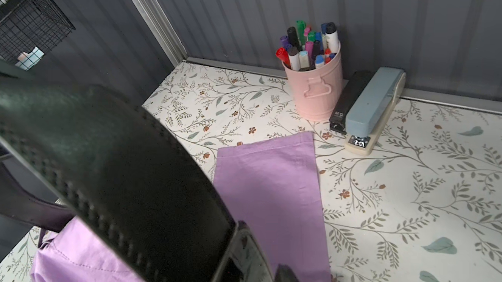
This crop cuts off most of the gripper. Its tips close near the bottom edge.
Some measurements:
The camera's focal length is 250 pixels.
Query: Tell me whether the stapler at column 366, row 118 is left or right of the end effector.
Result: Relative to my fingers, the stapler at column 366, row 118 is on my right.
Query: how far do I still have to push forward to be even with the stapler at column 366, row 118
No need to be exact.
Result: Projected onto the approach axis, the distance from the fingertips to the stapler at column 366, row 118 comes to 27cm.
